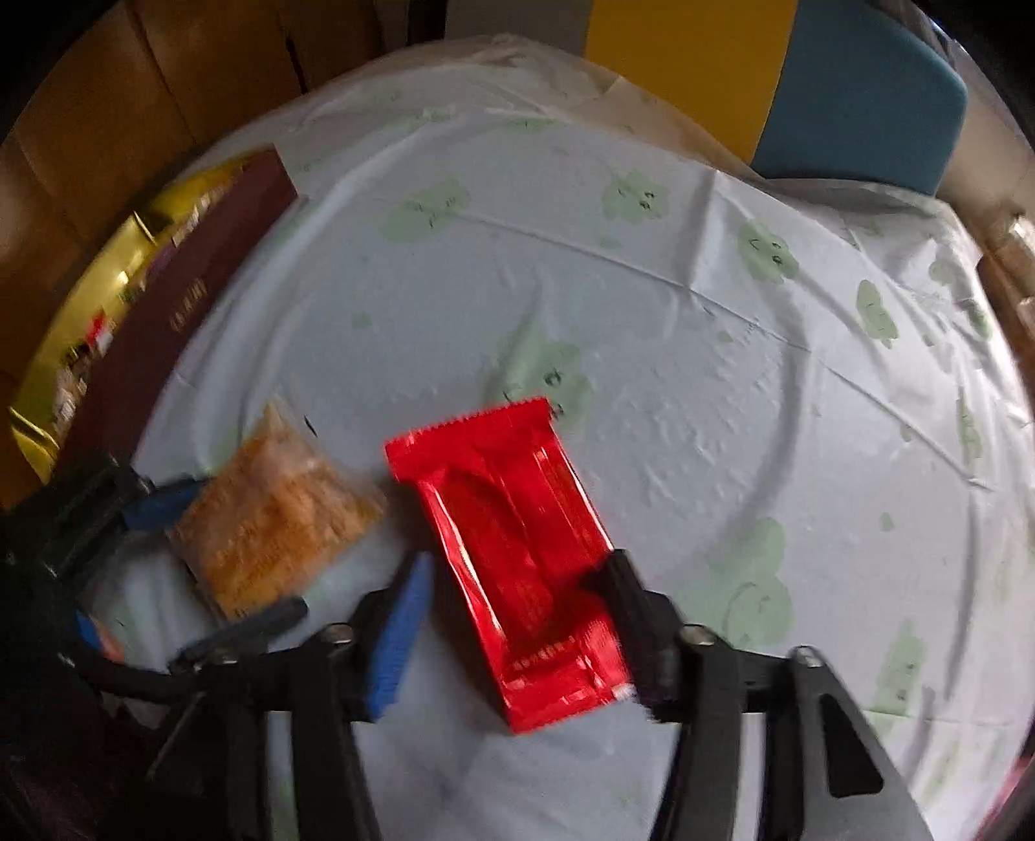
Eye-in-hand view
If the aim is to nudge the orange packet @ column 279, row 518 so it ends up nearer the red snack packet @ column 512, row 537, should the gripper contact the orange packet @ column 279, row 518 on its right or left side from the camera's perspective?
Left
With pixel x increasing to the right, is the orange packet @ column 279, row 518's x-coordinate minus the image centre's x positive or negative?
Negative
